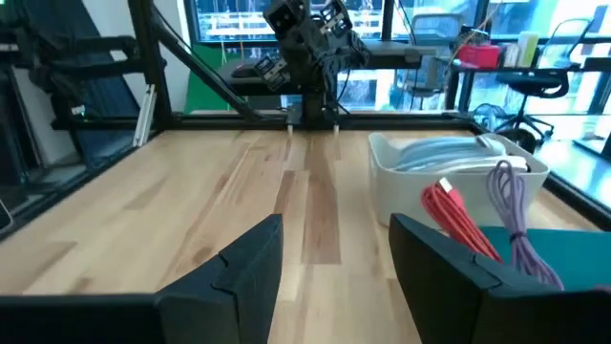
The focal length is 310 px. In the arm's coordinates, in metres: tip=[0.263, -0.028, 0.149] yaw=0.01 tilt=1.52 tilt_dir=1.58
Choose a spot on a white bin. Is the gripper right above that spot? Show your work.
White bin: pixel (397, 186)
Spot straight below the gripper: below the image
Offset right in the image ≈ 0.086 m
Offset up in the image ≈ 0.224 m
Image right, in the arm's axes = (cos(yaw), sin(yaw)) = (cos(0.01), sin(0.01)) = (1.000, 0.010)
Image up, in the arm's axes = (-sin(yaw), cos(yaw)) = (-0.010, 1.000)
Move = offset right × image right + offset up × image up = 0.086 × (1.000, 0.010) + 0.224 × (-0.010, 1.000) = (0.084, 0.225) m
Target = tip + move = (0.263, -0.028) + (0.084, 0.225) = (0.347, 0.197) m
Distance to move = √(0.084² + 0.225²) = 0.240 m
Lined up (within 0.02 m)? 0.240 ≥ 0.02, so no
